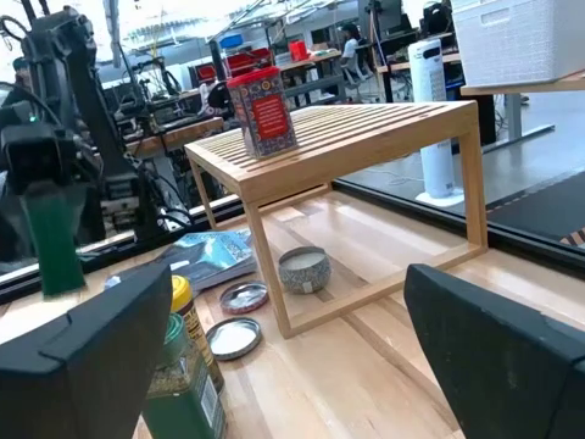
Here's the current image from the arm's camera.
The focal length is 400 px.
fingertips—the red lid @ (268, 72) distance? (Unit: millimeters) No need to be exact.
~308 millimeters

